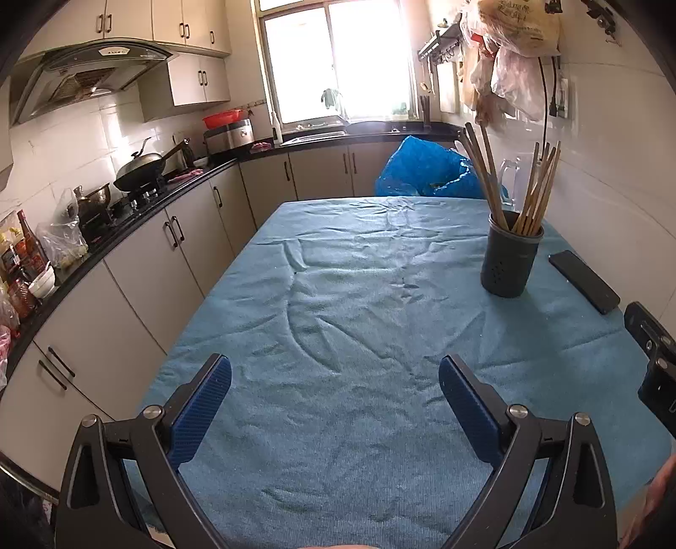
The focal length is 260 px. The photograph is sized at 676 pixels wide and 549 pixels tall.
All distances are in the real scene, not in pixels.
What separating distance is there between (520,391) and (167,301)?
1184 mm

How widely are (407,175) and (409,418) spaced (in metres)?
0.796

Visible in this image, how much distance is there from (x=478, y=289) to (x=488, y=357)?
118mm

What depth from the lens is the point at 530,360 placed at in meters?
0.223

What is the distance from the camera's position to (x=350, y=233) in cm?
49.5

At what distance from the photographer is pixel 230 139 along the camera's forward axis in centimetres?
135.5

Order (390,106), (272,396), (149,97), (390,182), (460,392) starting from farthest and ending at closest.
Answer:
(390,106) > (149,97) > (390,182) > (272,396) > (460,392)

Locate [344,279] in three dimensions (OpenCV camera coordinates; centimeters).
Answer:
(1.2, -0.5, 38.4)

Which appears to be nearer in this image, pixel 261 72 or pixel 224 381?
pixel 224 381

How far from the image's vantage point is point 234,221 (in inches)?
59.38

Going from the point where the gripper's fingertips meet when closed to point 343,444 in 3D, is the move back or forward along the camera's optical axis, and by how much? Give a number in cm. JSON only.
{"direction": "forward", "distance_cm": 6.2}

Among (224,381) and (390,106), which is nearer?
(224,381)

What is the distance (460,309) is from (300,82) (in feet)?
7.134

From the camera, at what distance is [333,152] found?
140.4 cm

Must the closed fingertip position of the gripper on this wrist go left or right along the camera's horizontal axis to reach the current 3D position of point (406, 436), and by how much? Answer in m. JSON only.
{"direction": "right", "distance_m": 0.061}

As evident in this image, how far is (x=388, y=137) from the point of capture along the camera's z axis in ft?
4.300

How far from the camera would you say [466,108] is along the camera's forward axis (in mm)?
1080

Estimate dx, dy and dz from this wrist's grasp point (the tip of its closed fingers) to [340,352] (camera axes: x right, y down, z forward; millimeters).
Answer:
(6, 42, 148)

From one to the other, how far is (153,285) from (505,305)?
112.1cm

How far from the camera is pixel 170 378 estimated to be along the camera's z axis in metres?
0.258

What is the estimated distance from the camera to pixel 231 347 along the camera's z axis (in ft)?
0.969

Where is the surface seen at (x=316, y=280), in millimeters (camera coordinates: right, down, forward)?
(-29, -4, 389)

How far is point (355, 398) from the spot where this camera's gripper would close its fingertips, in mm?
127

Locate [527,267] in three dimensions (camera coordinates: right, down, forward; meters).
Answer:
(0.253, -0.021, 0.274)

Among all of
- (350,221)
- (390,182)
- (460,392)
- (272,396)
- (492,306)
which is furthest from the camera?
(390,182)

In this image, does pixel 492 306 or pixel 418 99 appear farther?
pixel 418 99

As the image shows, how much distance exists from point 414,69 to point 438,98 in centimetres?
31.6
